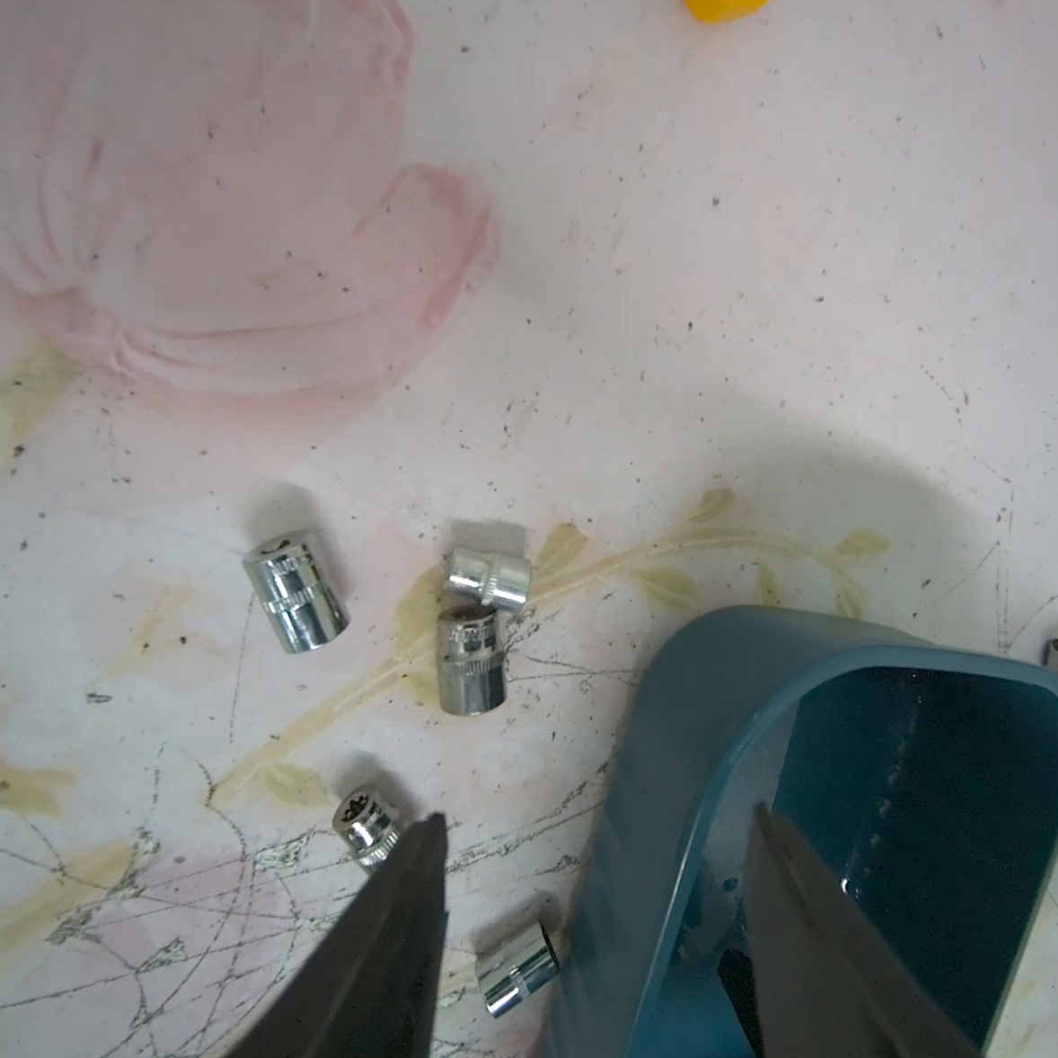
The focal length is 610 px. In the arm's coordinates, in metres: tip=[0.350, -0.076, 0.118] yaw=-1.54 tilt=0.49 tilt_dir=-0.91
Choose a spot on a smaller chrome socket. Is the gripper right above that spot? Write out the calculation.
Smaller chrome socket: pixel (494, 578)
Where the gripper would land: (481, 648)
Gap right in the image ~ 0.005 m
Gap up in the image ~ 0.019 m
Image right, in the arm's axes = (cos(yaw), sin(yaw)) = (cos(-1.54), sin(-1.54)) = (0.031, -1.000)
Image up, in the arm's axes = (-sin(yaw), cos(yaw)) = (1.000, 0.031)
Move = gap right * image right + gap up * image up = 0.005 * (0.031, -1.000) + 0.019 * (1.000, 0.031) = (0.019, -0.004) m
Target = tip + move = (0.350, -0.076) + (0.019, -0.004) = (0.369, -0.080) m
Distance to move = sqrt(0.019**2 + (-0.004)**2) = 0.019 m
Lined up (within 0.02 m)? 0.019 < 0.02, so yes
